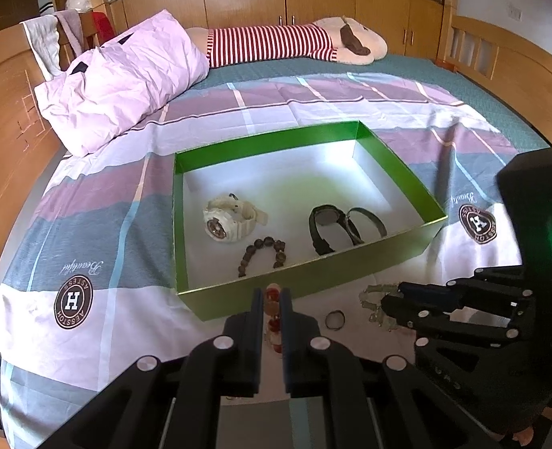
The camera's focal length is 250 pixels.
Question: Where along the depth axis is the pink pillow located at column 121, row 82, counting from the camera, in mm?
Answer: Somewhere near 463mm.

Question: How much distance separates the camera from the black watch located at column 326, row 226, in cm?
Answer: The camera is 30.7cm from the black watch located at column 326, row 226.

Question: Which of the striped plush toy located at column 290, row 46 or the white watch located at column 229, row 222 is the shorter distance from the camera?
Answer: Going with the white watch.

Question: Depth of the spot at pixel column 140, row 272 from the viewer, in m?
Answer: Maybe 0.270m.

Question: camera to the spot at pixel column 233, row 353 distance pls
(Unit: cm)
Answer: The depth is 7.3cm.

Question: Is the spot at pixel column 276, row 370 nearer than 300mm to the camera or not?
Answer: yes

